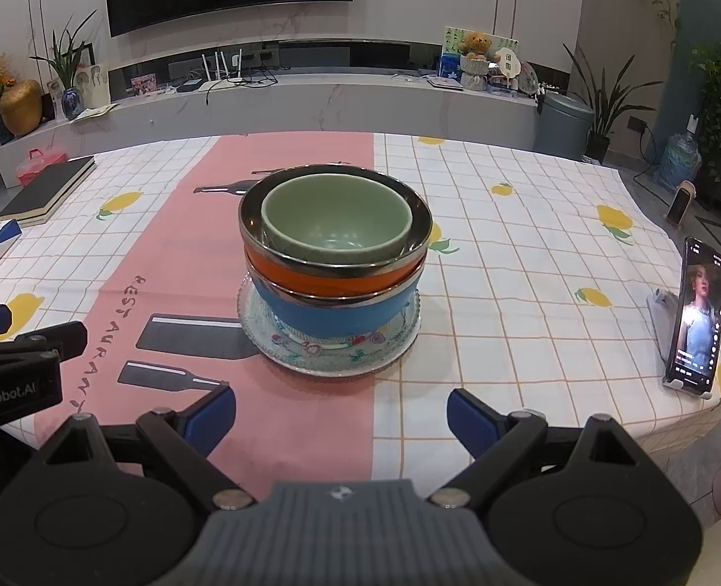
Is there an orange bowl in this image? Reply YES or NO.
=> YES
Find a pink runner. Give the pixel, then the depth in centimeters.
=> <190, 248>, 39.2 cm
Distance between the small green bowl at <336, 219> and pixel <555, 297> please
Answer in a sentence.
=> Measured in 3D, the distance from the small green bowl at <336, 219> to pixel <555, 297> is 25.1 cm.
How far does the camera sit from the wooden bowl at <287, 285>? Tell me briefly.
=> I can't see the wooden bowl here.
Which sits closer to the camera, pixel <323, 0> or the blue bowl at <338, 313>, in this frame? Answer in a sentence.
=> When pixel <323, 0> and the blue bowl at <338, 313> are compared by distance to the camera, the closer is the blue bowl at <338, 313>.
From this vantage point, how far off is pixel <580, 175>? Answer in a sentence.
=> The estimated depth of pixel <580, 175> from the camera is 60.9 cm.
